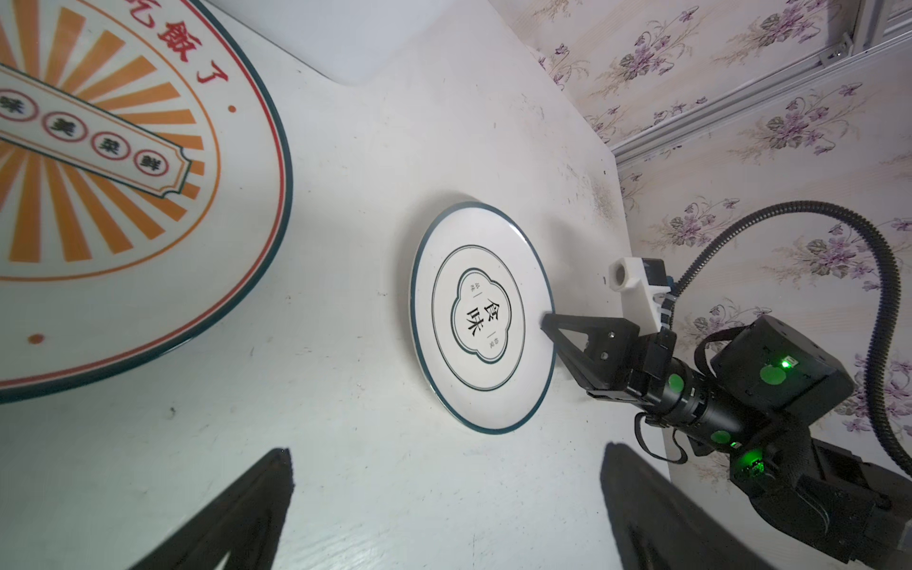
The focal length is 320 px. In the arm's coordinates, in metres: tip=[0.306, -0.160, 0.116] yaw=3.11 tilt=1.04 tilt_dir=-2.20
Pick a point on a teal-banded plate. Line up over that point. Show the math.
Teal-banded plate: pixel (482, 299)
Spot straight below the gripper: (306, 437)
Gap right in the image ≈ 0.138 m
Gap up in the image ≈ 0.094 m
Image right, in the arm's axes = (cos(yaw), sin(yaw)) = (cos(3.11), sin(3.11)) = (-1.000, 0.032)
Image up, in the arm's axes = (-sin(yaw), cos(yaw)) = (-0.032, -1.000)
Move = gap right * image right + gap up * image up = 0.138 * (-1.000, 0.032) + 0.094 * (-0.032, -1.000) = (-0.141, -0.090) m
New position = tip + move = (0.306, -0.160) + (-0.141, -0.090) = (0.165, -0.250) m
Distance to move = sqrt((-0.141)^2 + (-0.090)^2) = 0.167 m
Already lined up (within 0.02 m)? 0.167 >= 0.02, so no
